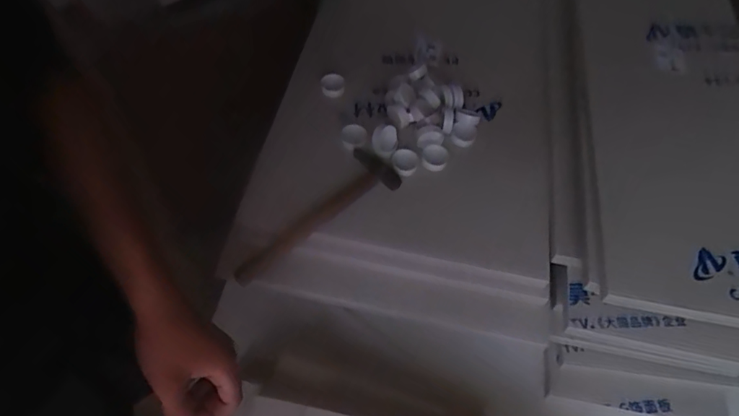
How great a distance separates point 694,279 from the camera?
56.6 cm

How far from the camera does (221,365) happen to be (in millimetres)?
465

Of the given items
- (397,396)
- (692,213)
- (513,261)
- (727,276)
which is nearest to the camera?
(727,276)

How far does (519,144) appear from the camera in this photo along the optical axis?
74.6 centimetres

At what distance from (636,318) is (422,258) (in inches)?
10.06

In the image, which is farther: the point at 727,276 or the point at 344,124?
the point at 344,124

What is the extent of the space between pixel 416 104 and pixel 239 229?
27.8 cm

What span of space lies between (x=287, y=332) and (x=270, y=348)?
0.101 feet

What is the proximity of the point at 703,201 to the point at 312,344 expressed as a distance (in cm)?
79.4

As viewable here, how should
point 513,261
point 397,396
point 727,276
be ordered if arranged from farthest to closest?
1. point 513,261
2. point 397,396
3. point 727,276

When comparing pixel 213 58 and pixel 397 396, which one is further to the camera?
pixel 213 58

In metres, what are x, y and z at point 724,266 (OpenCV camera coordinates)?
(0.382, 0.063, 0.564)

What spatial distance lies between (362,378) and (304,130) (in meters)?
0.355

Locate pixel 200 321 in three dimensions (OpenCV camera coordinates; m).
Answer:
(-0.152, 0.101, 0.471)

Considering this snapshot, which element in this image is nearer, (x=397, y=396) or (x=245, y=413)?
(x=245, y=413)

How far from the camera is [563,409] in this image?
70.5cm

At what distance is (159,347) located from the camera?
44.1cm

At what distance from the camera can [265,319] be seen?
68.4 cm

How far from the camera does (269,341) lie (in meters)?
0.681

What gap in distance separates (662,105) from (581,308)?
39.3cm

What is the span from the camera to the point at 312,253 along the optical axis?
0.648 m

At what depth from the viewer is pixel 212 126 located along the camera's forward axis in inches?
33.13

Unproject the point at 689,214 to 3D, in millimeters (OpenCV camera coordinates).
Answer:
(627, 13, 1029)
